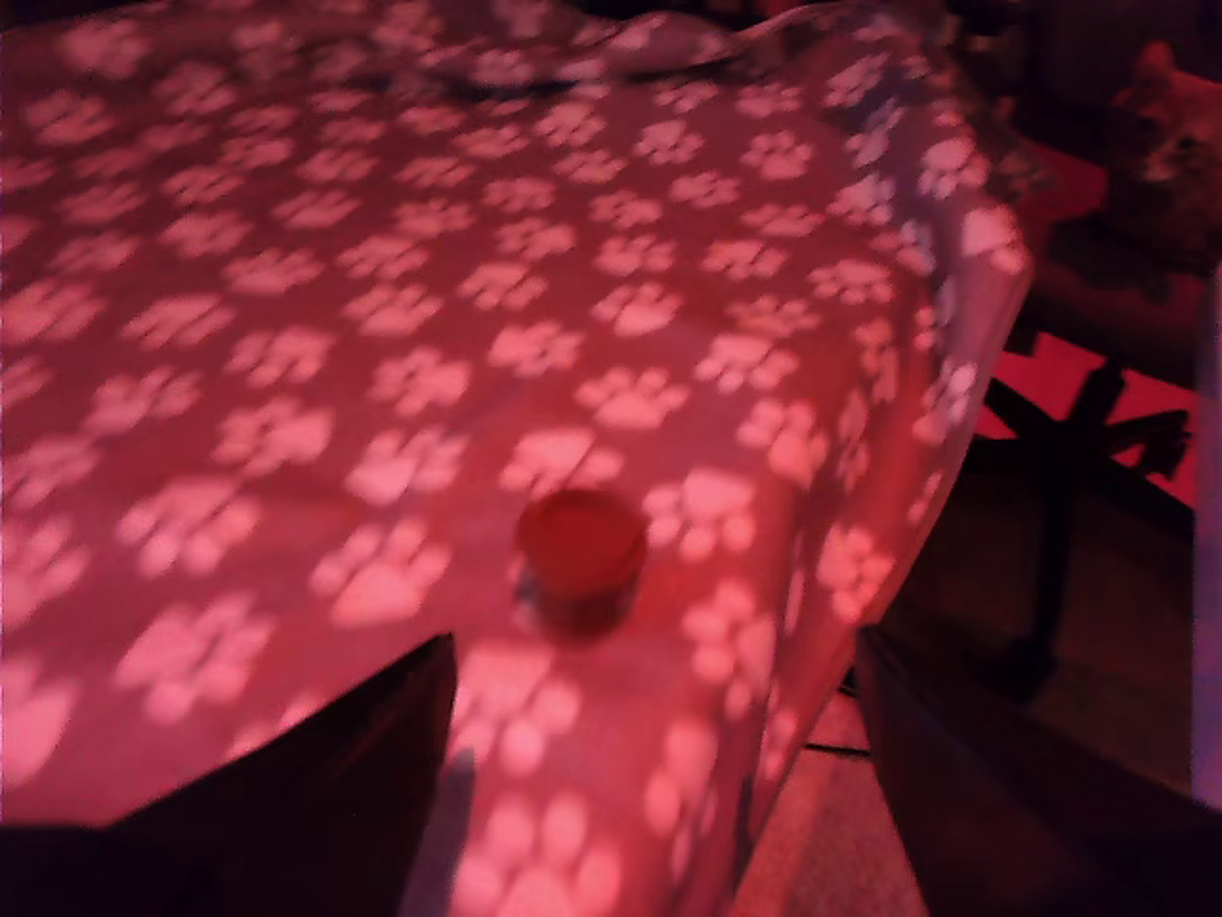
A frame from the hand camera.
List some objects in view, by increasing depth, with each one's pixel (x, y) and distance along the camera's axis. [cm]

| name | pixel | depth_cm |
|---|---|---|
| small red cup | [585, 551] | 18.9 |
| paw print blanket | [306, 302] | 31.1 |
| cat plush toy | [1165, 127] | 86.3 |
| black metal stand | [1066, 457] | 119.3 |

